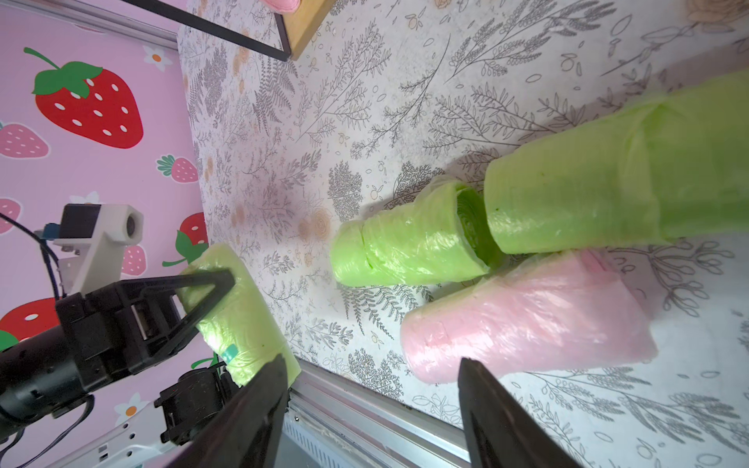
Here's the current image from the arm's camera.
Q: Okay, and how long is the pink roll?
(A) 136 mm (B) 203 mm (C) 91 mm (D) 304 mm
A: A
